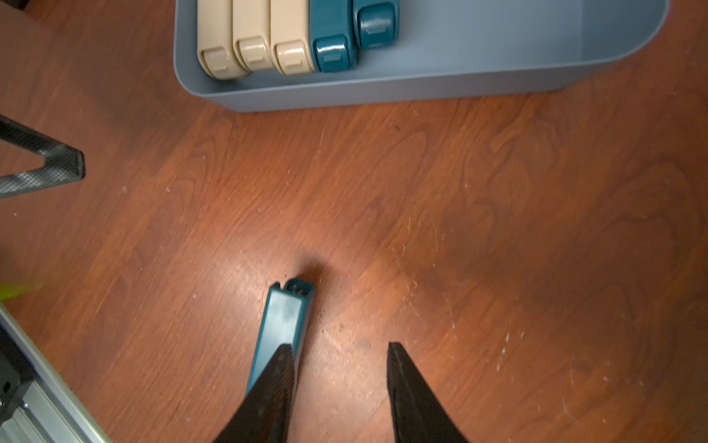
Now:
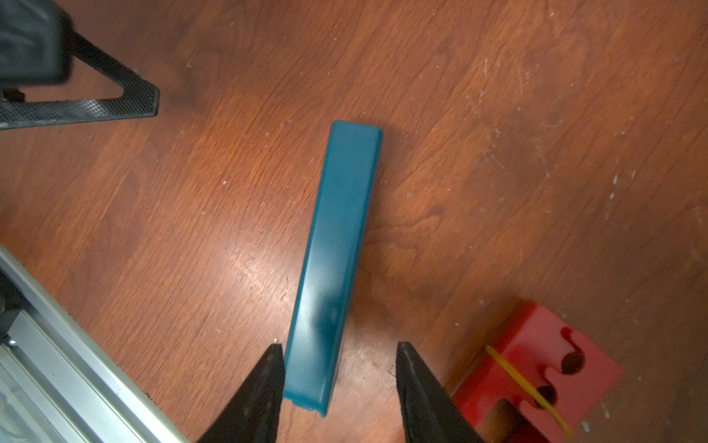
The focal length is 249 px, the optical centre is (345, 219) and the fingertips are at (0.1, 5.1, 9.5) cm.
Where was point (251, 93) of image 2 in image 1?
[218, 221]
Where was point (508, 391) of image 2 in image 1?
out of view
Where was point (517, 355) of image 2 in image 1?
out of view
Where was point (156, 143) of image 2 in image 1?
[141, 253]
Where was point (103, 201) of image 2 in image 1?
[98, 298]
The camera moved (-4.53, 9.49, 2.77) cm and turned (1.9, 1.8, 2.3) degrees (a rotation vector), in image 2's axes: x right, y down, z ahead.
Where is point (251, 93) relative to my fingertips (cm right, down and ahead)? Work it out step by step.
In image 1: (218, 221)
Lens distortion: small
With the camera's turn undone = (218, 221) rotated by (-1.9, -1.8, -2.3) degrees = (208, 235)
Parallax in y = 235 - 93 = 142 px
Pixels from centre = 235 - 219 = 16 px
Depth = (focal length × move down - pixels from centre × move ahead) / parallax = (249 × 9.49 - 16 × 2.77) / 142 = (2363.01 - 44.32) / 142 = 2318.69 / 142 = 16.3 cm
Right of the camera ≈ -6.2 cm
Down from the camera ≈ -7.7 cm
From the fingertips = (right, down, depth) - fingertips = (-6.2, -7.7, 16.3) - (0.1, 5.1, 9.5) = (-6.3, -12.8, 6.8) cm
Between the fingers? no
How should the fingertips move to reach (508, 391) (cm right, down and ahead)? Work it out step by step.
In image 1: out of view, so can't triangulate
Depth ≈ 12.1 cm
Right of the camera ≈ 8.0 cm
Down from the camera ≈ 7.8 cm
From the fingertips = (right, down, depth) - fingertips = (8.0, 7.8, 12.1) - (0.1, 5.1, 9.5) = (7.9, 2.7, 2.6) cm
Between the fingers? no
